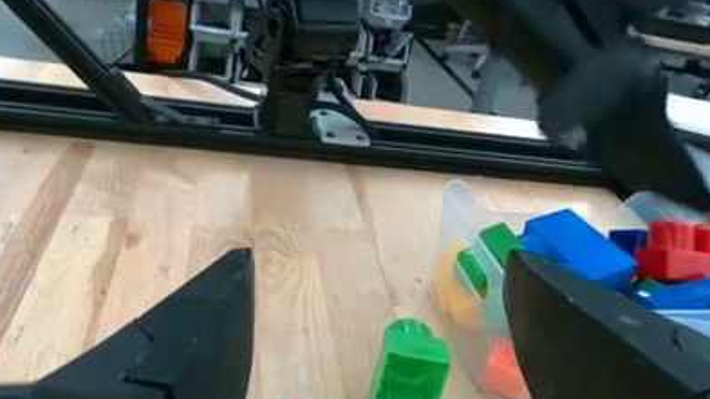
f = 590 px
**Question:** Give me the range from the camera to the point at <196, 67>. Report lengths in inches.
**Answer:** about 82.4 inches

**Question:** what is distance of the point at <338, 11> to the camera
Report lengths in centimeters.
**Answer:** about 50.2 centimeters

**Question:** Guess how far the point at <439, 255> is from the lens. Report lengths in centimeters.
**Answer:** about 40.3 centimeters

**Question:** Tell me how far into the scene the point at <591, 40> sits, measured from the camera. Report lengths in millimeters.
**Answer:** about 336 millimeters

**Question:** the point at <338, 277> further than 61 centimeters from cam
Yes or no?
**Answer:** no

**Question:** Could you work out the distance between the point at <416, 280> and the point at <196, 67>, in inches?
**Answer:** about 72.9 inches

